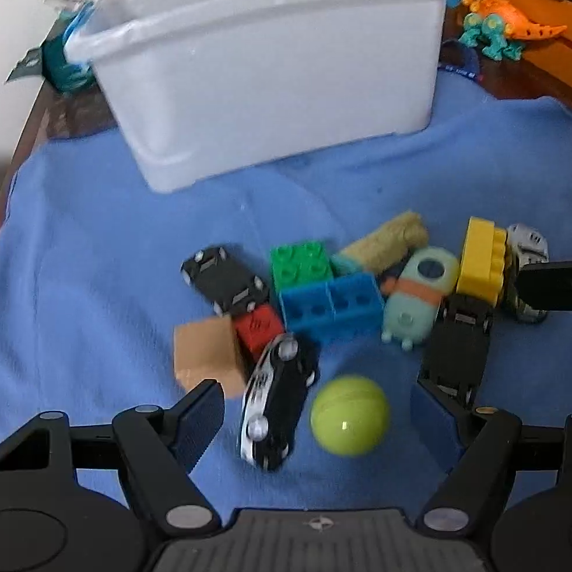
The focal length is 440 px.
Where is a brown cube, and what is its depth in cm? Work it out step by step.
Position in the image: (204, 345)
Endpoints: (174, 368), (241, 353)
Size in pixels = √((241 − 174)² + (368 − 353)²) = 69 px
Physical size ≈ 3.1 cm
Depth = focal length × physical size ÷ size in pixels = 440 × 3.1 ÷ 69 = 19.8 cm
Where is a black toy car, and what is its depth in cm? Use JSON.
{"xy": [286, 369], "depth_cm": 18.3}
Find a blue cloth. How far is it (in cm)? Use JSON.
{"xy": [84, 303], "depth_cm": 24.5}
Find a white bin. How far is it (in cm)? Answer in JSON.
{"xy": [224, 66], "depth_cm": 24.2}
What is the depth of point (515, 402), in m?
0.188
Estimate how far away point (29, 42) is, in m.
0.542
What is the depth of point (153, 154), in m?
0.279
